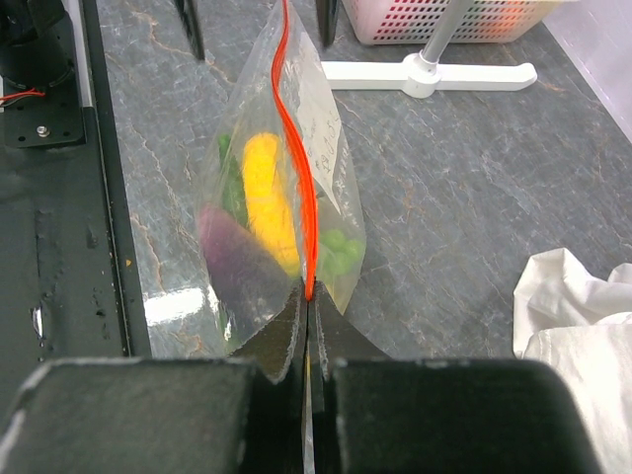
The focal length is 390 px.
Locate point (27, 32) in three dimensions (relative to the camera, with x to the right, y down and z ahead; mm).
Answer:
(-259, -186, 345)

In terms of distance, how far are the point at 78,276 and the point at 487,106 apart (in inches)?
21.69

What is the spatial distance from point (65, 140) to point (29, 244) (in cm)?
11.3

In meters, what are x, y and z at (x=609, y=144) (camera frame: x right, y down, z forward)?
(0.438, -0.138, 0.565)

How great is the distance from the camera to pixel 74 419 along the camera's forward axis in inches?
1.24

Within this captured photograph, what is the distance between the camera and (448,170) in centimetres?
48.5

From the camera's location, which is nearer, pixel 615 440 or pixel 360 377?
pixel 360 377

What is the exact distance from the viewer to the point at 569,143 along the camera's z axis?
0.549 m

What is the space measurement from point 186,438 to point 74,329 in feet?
1.191

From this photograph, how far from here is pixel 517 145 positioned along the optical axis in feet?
1.731

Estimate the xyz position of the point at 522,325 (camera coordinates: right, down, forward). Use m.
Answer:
(0.219, 0.092, 0.402)

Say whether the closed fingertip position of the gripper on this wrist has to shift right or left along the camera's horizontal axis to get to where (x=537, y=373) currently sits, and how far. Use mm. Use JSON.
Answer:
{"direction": "right", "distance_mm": 22}

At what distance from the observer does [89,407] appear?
1.26 inches

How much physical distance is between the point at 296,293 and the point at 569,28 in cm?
77.0

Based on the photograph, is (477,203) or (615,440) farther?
(477,203)

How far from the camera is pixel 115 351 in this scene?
0.330 metres

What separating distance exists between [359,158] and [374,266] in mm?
138

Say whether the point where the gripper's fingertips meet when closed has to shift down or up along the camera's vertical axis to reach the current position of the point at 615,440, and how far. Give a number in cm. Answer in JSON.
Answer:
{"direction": "down", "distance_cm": 6.1}

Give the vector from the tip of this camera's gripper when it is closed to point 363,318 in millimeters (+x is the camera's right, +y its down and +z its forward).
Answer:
(51, 59, 235)

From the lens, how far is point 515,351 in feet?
1.290

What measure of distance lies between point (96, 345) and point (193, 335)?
8.0cm

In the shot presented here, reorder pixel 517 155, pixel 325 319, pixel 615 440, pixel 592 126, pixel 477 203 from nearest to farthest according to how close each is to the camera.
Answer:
1. pixel 325 319
2. pixel 615 440
3. pixel 477 203
4. pixel 517 155
5. pixel 592 126

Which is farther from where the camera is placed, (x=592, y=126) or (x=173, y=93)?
(x=592, y=126)

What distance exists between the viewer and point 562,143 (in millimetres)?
547

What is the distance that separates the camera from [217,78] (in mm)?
475

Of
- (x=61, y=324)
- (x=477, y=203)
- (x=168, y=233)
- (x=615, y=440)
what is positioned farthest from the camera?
(x=477, y=203)

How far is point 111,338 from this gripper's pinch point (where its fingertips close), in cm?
26.2
